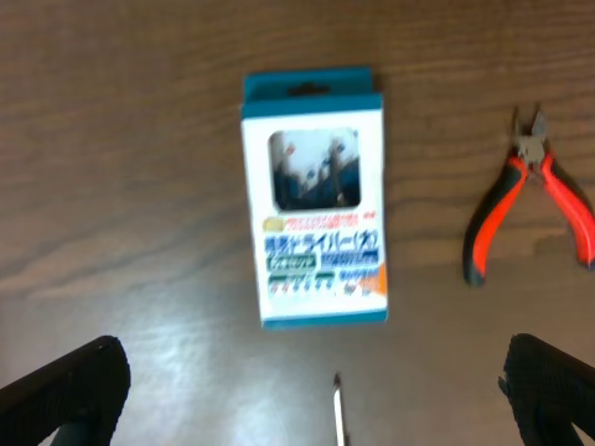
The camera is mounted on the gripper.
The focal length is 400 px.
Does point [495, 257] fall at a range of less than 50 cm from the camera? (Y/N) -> Y
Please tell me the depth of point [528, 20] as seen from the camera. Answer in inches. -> 8.9 in
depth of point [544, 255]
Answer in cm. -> 25.4 cm
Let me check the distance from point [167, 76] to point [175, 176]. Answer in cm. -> 5.8 cm
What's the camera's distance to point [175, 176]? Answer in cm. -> 24.3 cm
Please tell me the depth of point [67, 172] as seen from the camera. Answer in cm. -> 24.3 cm
